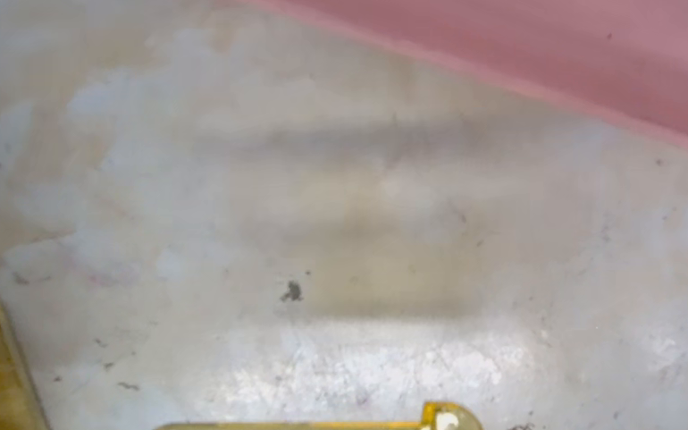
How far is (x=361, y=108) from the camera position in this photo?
0.420 ft

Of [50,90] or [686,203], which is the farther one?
[50,90]

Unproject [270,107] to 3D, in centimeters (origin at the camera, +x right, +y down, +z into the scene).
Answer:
(-1.4, -2.1, 13.3)

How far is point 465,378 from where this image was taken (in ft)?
0.49

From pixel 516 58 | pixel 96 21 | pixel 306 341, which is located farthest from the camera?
pixel 306 341

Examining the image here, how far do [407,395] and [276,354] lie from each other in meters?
0.03

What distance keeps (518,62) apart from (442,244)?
0.05 meters

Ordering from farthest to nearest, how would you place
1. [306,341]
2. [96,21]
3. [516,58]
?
[306,341]
[96,21]
[516,58]

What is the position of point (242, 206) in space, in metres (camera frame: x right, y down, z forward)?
(-0.021, -0.002, 0.144)

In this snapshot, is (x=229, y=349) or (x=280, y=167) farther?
(x=229, y=349)

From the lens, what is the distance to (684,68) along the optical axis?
104 millimetres

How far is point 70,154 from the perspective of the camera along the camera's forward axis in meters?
0.15

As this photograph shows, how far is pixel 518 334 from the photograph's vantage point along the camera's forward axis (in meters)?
0.14

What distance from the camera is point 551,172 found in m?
0.12

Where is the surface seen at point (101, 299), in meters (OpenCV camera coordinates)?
(-0.056, 0.019, 0.162)

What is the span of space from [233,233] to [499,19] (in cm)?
7.6

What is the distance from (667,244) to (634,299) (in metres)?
0.01

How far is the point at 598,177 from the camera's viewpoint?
0.400 ft

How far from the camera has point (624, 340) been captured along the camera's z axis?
0.14 m

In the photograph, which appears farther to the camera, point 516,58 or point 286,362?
point 286,362

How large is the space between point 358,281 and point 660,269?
0.07m

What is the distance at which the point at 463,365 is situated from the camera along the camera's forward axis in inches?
5.87
